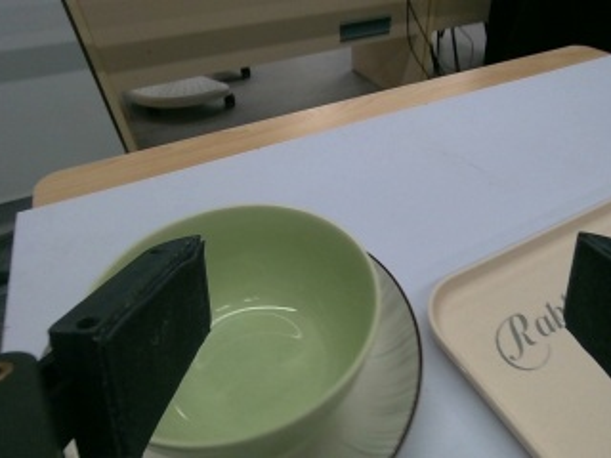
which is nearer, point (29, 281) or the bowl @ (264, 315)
The bowl @ (264, 315).
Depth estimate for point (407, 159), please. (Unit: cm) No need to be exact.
Roughly 37 centimetres.
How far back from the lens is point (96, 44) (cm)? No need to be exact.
Roughly 113 centimetres.
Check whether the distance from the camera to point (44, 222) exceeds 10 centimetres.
Yes.
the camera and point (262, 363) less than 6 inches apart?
No.
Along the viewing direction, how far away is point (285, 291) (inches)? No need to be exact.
Roughly 9 inches.
